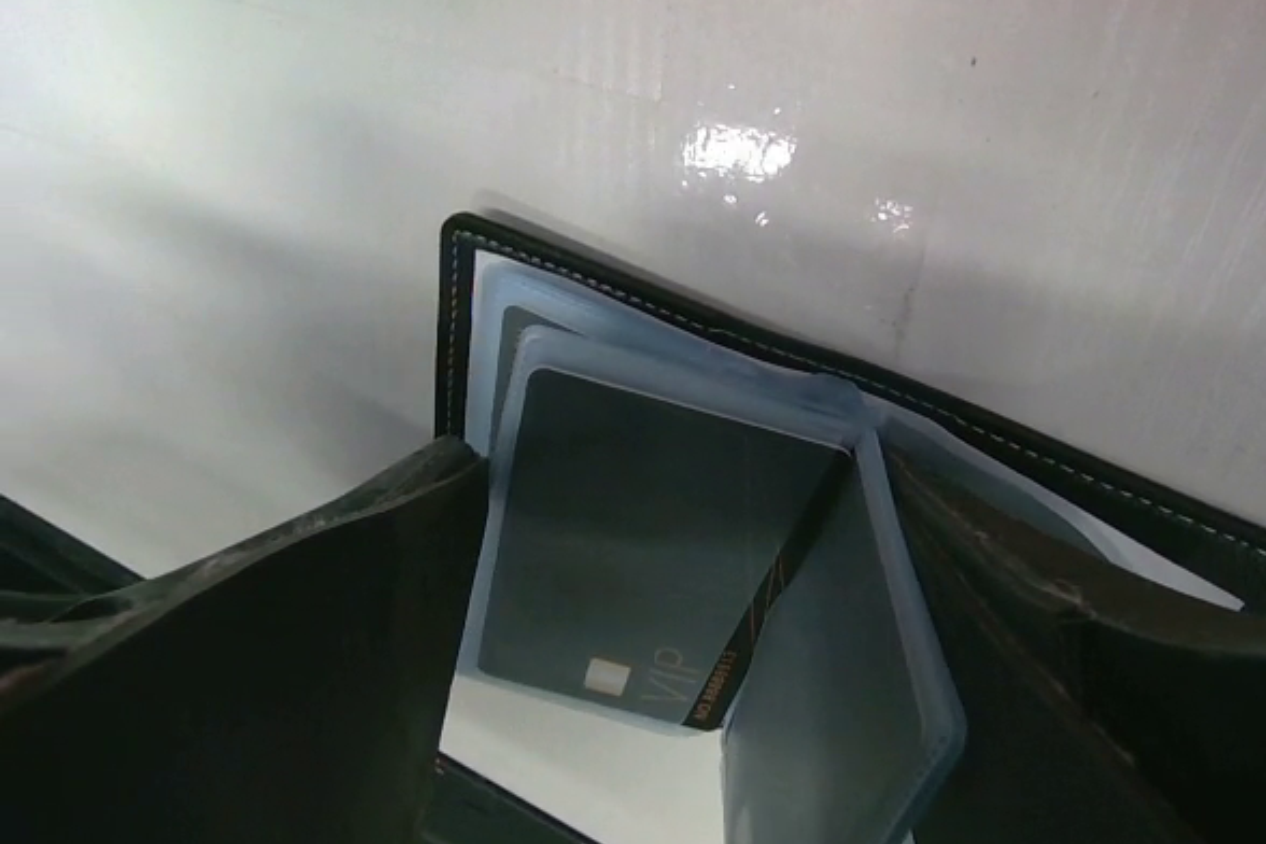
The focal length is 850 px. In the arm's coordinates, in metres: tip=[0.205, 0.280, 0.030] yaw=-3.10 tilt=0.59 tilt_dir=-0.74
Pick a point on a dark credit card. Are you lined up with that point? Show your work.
Dark credit card: pixel (636, 563)
Where the gripper would land: (669, 456)
Offset right in the image ≈ -0.004 m
Offset up in the image ≈ -0.022 m
Image right, in the arm's axes = (cos(yaw), sin(yaw)) = (cos(-3.10), sin(-3.10)) = (-0.999, -0.042)
Image up, in the arm's axes = (-sin(yaw), cos(yaw)) = (0.042, -0.999)
Move = offset right × image right + offset up × image up = -0.004 × (-0.999, -0.042) + (-0.022) × (0.042, -0.999) = (0.003, 0.022) m
New position = tip + move = (0.205, 0.280) + (0.003, 0.022) = (0.208, 0.302) m
Distance to move = √(0.003² + 0.022²) = 0.022 m
Lined up (within 0.02 m)? 0.022 ≥ 0.02, so no
